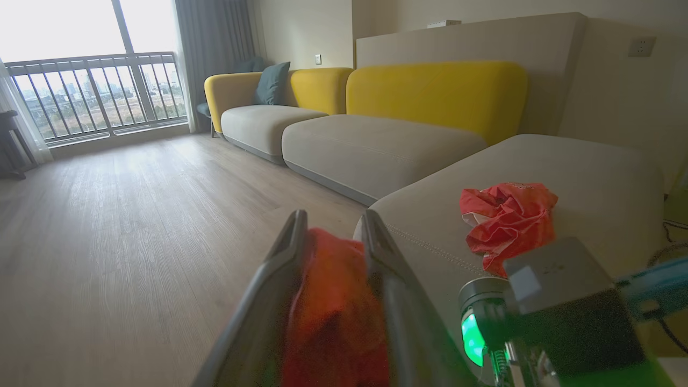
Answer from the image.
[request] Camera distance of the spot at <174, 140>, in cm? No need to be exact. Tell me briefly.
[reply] It's about 274 cm away.
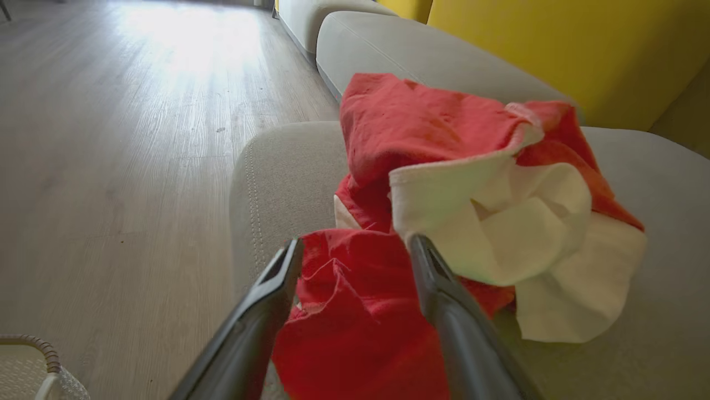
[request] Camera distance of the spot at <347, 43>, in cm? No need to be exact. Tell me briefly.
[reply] It's about 101 cm away.
